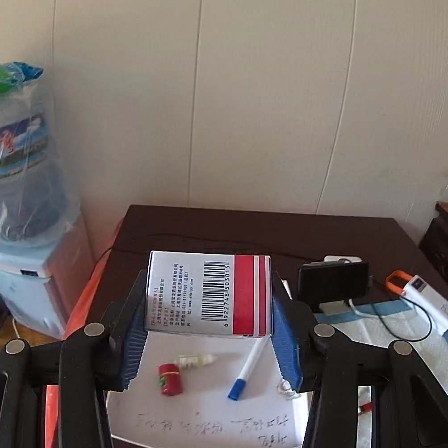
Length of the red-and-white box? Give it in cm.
4.7 cm.
